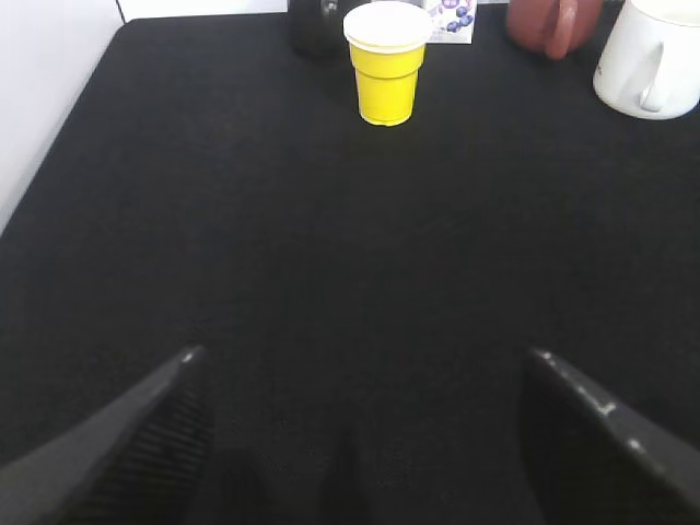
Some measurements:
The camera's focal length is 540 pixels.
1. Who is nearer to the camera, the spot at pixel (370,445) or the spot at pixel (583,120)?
the spot at pixel (370,445)
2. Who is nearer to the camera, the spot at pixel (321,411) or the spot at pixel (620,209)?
the spot at pixel (321,411)
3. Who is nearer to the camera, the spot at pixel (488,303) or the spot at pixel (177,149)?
the spot at pixel (488,303)
